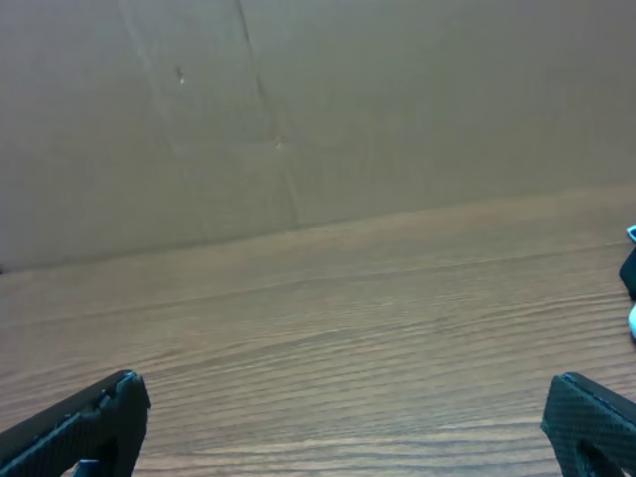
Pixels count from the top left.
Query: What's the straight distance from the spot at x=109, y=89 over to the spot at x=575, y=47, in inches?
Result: Best guess: 23.4in.
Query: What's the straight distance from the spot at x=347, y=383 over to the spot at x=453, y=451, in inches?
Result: Best guess: 4.0in.
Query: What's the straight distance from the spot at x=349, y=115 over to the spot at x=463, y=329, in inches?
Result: Best guess: 12.6in.
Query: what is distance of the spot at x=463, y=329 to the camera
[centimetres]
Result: The spot at x=463, y=329 sits about 37.3cm away.
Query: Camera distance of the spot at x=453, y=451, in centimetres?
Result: Its depth is about 27.3cm.
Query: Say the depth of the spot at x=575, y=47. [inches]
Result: Roughly 19.6in from the viewpoint.
